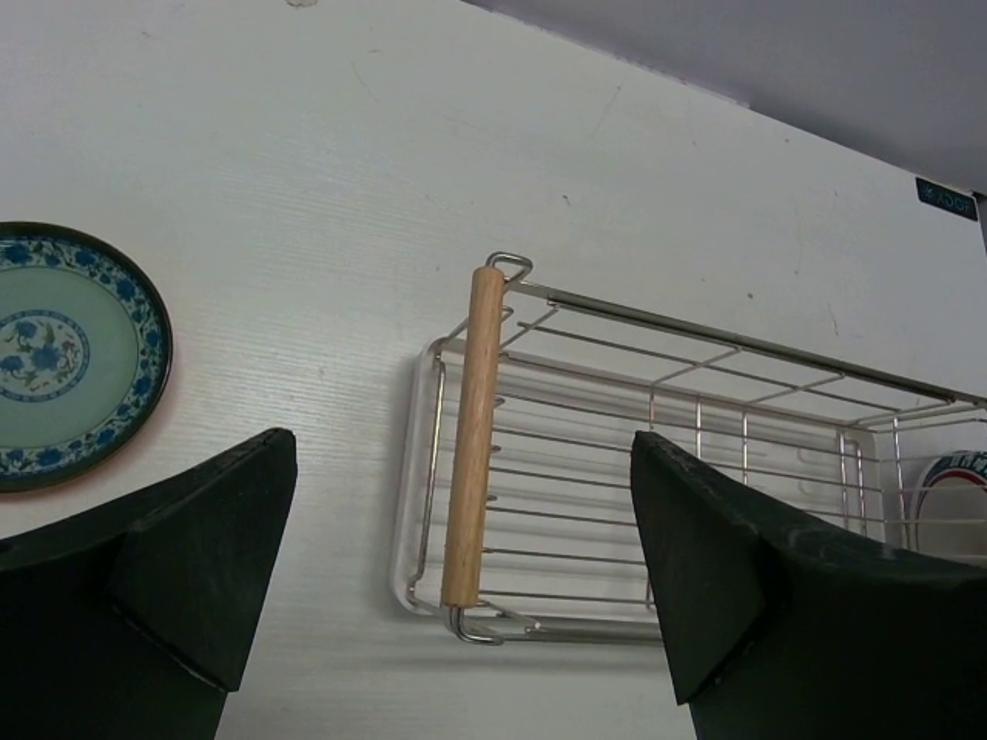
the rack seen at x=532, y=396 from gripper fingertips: 12.4 in
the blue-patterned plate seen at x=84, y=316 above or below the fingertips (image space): Above
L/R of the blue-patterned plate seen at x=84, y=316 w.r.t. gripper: Left
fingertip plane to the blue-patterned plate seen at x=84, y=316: 6.6 in
